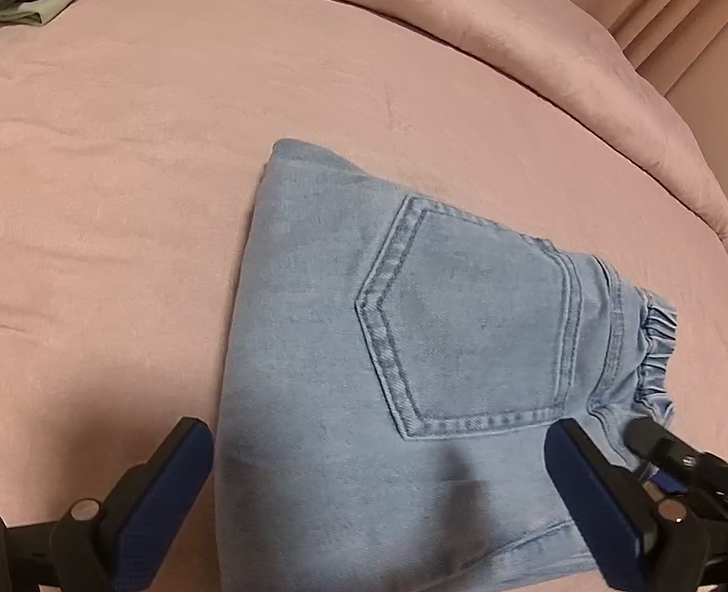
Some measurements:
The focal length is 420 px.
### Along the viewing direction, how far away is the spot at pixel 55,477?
It's roughly 0.093 m from the lens.

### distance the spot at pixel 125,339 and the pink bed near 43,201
approx 0.080 m

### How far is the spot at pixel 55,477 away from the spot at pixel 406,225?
Somewhere around 0.154 m.

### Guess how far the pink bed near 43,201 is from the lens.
The camera is 0.137 m from the pink bed near 43,201.

